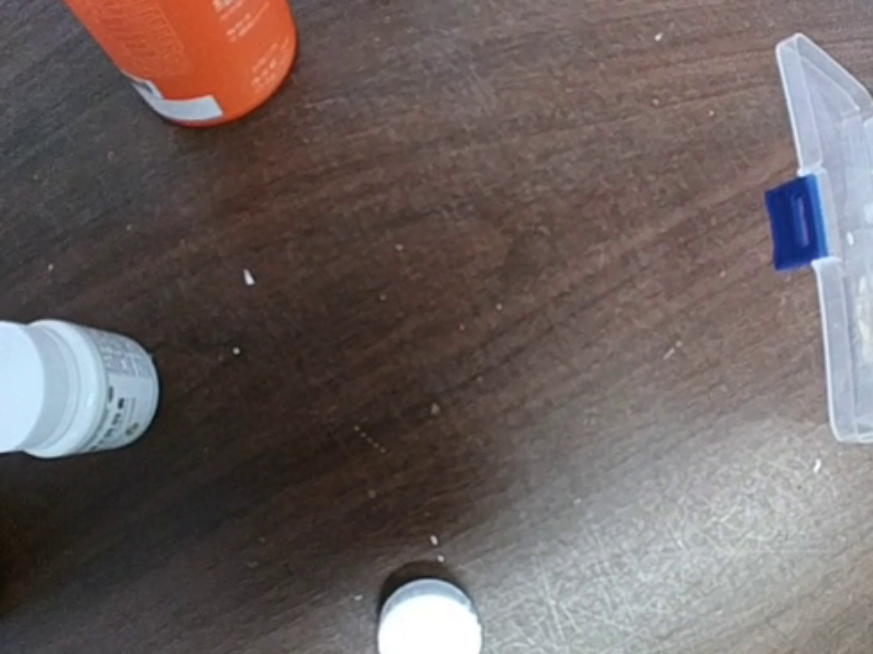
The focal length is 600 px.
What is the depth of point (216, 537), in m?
0.162
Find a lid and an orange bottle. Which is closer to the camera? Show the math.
Lid: at (432, 626), depth ≈ 15.8 cm
Orange bottle: at (202, 36), depth ≈ 11.3 cm
Compare the depths: 11.3 < 15.8
Closer to the camera: orange bottle
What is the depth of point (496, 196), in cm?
17.3
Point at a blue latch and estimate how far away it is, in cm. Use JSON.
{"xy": [795, 202], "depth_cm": 15.1}
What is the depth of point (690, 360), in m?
0.182
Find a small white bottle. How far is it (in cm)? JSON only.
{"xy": [50, 389], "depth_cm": 10.3}
